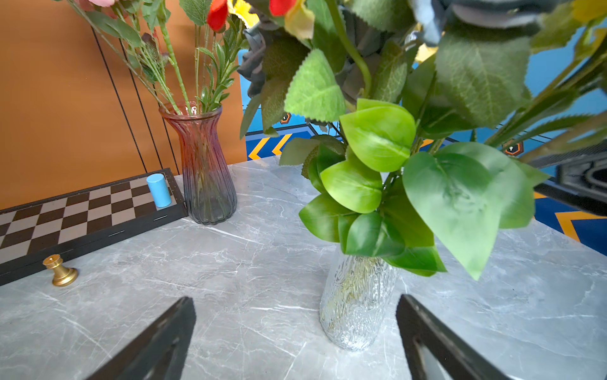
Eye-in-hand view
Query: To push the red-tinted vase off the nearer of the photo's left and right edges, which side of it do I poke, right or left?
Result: right
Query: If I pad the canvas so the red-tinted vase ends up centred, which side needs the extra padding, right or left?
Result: left
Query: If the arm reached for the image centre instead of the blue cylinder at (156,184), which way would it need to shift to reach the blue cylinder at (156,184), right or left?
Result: left
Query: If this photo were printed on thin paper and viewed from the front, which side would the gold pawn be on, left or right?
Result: left
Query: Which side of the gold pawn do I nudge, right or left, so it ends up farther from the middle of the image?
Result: right
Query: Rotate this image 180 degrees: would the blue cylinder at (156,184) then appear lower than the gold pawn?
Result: yes
